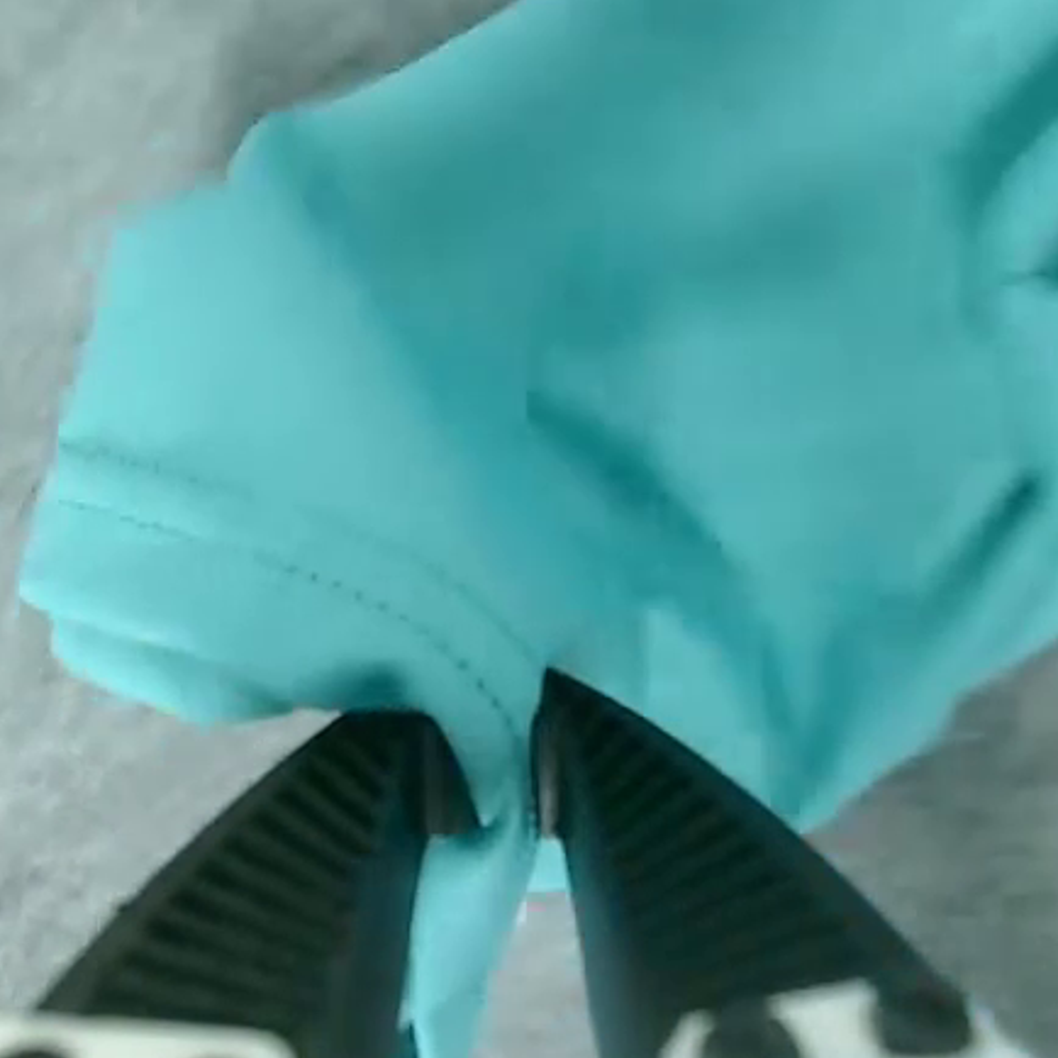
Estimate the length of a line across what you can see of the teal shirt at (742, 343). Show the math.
Physical span ≈ 13.4 cm
Edges: (505, 14), (983, 679)
Span in pixels = √((983 - 505)² + (679 - 14)²) = 819 px
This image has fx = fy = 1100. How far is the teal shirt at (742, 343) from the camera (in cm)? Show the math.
Distance = focal length × physical span / span in pixels = 1100 × 13.4 / 819 = 18.0 cm
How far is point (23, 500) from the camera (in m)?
0.20
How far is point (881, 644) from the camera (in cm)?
18.3
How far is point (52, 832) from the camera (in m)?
0.22
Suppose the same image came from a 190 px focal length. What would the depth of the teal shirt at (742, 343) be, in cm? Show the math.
Distance = focal length × physical span / span in pixels = 190 × 13.4 / 819 = 3.1 cm
